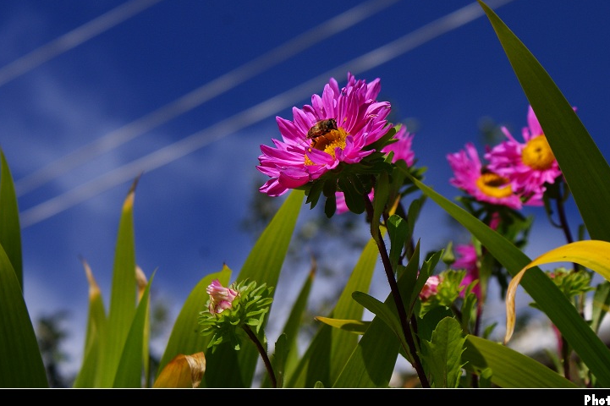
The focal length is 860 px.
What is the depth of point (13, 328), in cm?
52.0
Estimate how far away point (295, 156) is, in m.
0.431
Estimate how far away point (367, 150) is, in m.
0.404
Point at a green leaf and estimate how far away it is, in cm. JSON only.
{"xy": [575, 153], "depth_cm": 44.7}
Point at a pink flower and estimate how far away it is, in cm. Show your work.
Position in the image: (325, 135)
Opposite edges: (261, 188), (379, 90)
Span in pixels = √((379 − 261)² + (188 − 90)²) = 153 px
Actual span ≈ 7.7 cm
Depth = focal length × actual span / span in pixels = 860 × 7.7 / 153 = 43.3 cm
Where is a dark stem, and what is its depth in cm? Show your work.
Position in the image: (398, 299)
Opposite edges: (366, 196), (425, 387)
Span in pixels = √((425 − 366)² + (387 − 196)²) = 200 px
Actual span ≈ 9.4 cm
Depth = focal length × actual span / span in pixels = 860 × 9.4 / 200 = 40.4 cm
